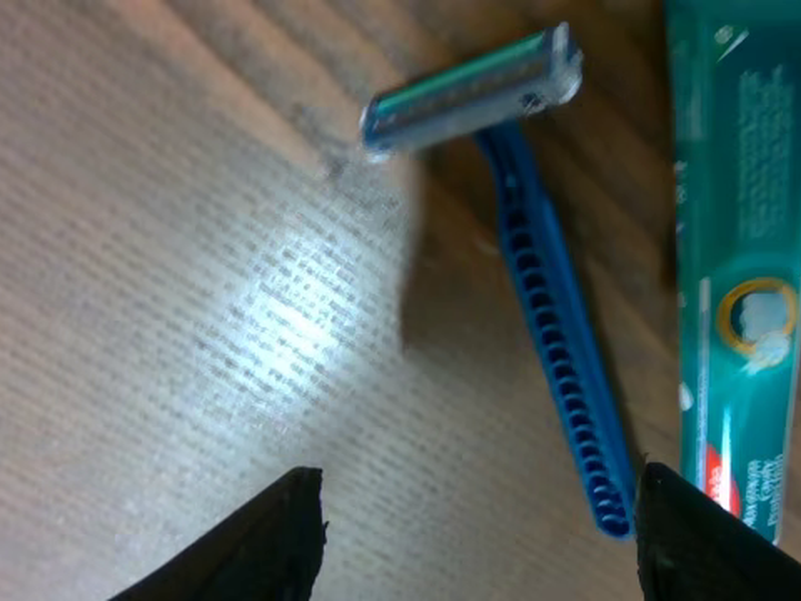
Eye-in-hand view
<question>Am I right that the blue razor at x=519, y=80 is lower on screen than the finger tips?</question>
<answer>No</answer>
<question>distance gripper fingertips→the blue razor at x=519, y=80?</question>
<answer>About 7.0cm</answer>
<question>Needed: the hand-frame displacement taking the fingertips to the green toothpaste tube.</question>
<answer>5.1cm right, 7.1cm up, 3.3cm forward</answer>
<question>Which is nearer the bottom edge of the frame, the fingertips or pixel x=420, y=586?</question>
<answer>Pixel x=420, y=586</answer>
